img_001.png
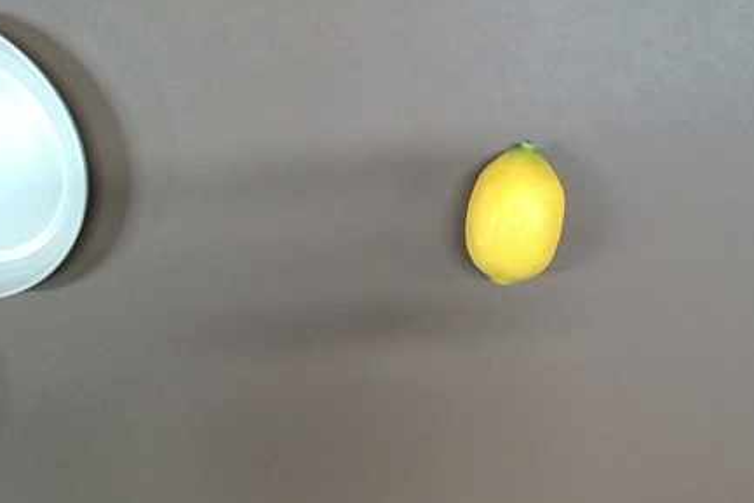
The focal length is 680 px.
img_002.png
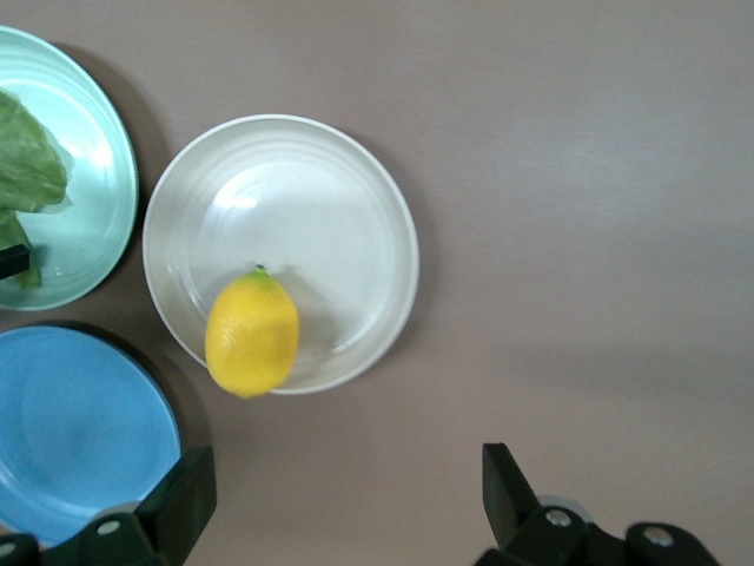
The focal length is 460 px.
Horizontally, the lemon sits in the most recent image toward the left.
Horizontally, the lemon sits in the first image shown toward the right.
